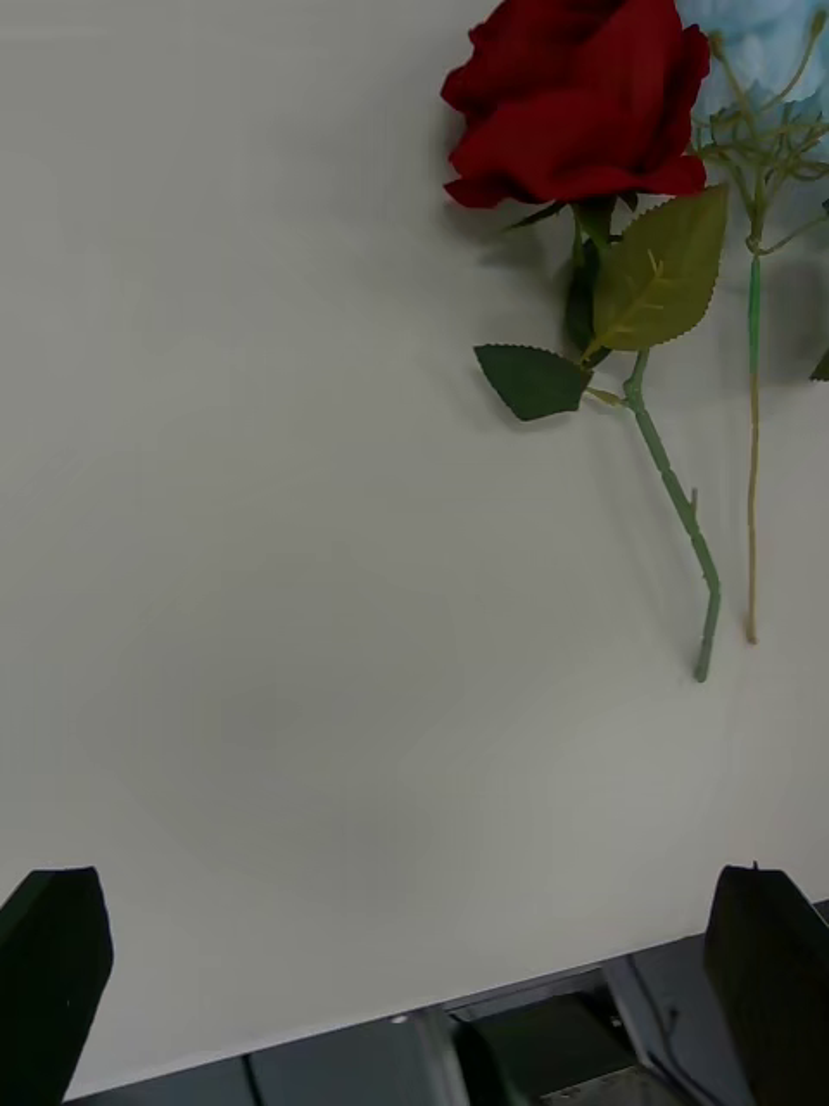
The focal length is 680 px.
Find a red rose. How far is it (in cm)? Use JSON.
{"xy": [539, 101], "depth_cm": 20.3}
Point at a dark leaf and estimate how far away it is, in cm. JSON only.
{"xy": [525, 382], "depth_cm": 27.0}
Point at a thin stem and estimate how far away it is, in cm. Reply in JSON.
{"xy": [634, 398], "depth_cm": 30.3}
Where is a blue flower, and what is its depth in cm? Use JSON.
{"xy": [764, 47], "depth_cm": 22.2}
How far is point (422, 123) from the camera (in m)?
0.25
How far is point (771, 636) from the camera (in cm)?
37.1
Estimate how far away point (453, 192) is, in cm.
24.7
